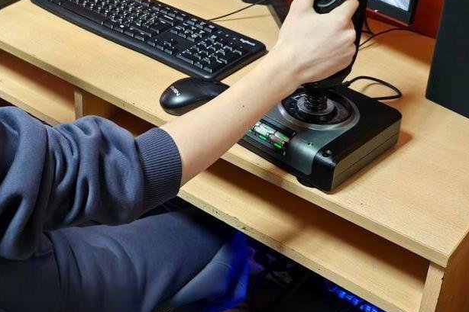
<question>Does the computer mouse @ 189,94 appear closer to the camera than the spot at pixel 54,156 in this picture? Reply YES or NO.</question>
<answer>NO</answer>
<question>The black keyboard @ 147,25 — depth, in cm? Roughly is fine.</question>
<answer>Its depth is about 140 cm.</answer>
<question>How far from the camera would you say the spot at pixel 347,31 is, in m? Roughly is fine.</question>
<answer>The camera is 1.13 m from the spot at pixel 347,31.</answer>
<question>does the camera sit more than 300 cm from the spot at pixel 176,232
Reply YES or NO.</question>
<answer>NO</answer>
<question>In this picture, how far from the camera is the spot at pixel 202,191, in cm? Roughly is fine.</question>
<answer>It's roughly 123 cm from the lens.</answer>
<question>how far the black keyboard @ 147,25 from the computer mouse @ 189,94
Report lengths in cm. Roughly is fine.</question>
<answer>Looks like 19 cm.</answer>
